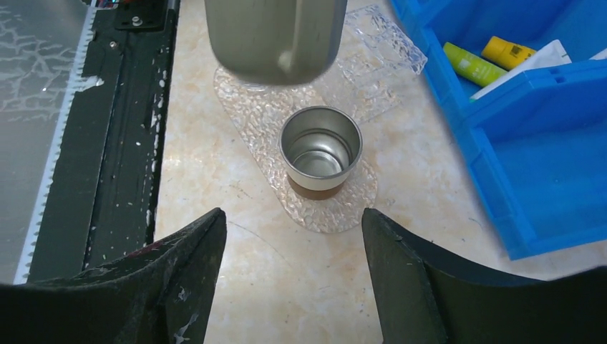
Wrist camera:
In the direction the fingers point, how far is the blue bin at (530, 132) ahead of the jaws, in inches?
8.0 inches
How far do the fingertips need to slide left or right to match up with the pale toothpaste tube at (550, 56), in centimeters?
Right 32.0 centimeters
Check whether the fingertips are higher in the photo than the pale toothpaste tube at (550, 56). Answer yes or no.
No
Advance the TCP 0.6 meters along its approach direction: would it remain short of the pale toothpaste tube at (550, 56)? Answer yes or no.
No
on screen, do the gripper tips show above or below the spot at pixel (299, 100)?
Below
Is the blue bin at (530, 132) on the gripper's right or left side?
Right
